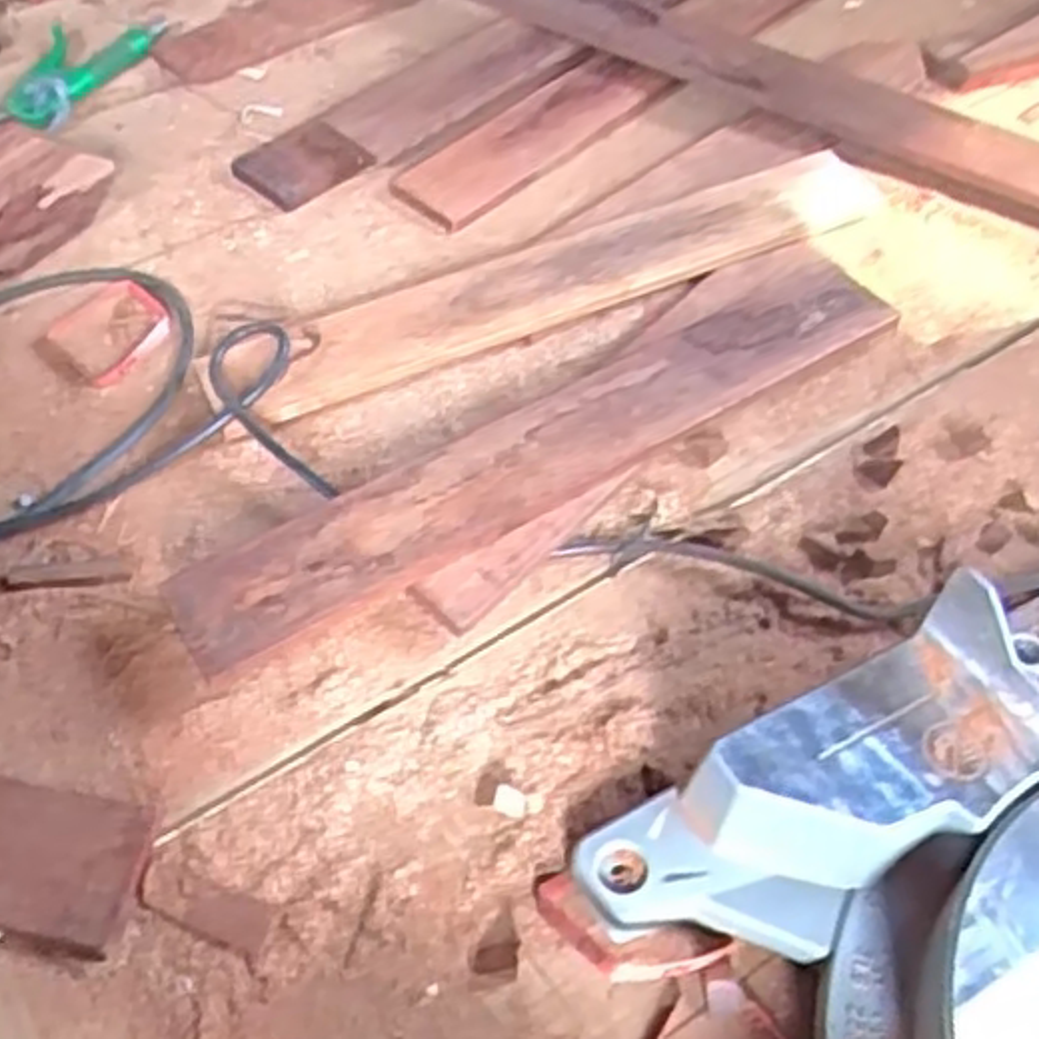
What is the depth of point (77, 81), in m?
0.931
